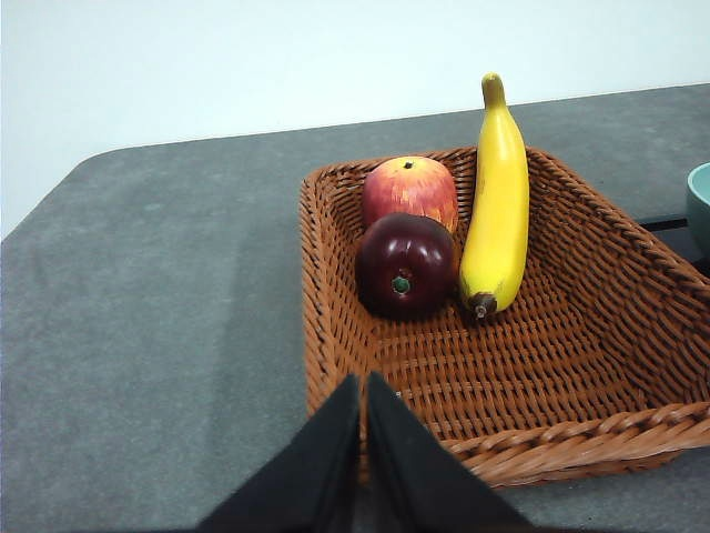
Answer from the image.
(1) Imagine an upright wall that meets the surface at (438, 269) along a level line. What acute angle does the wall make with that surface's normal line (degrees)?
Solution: 62 deg
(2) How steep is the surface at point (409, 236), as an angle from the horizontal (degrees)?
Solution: 24 deg
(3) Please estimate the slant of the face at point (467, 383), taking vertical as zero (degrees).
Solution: 89 deg
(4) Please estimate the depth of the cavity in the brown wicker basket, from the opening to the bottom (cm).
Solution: 5.3 centimetres
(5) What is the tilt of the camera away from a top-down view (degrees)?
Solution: 57 deg
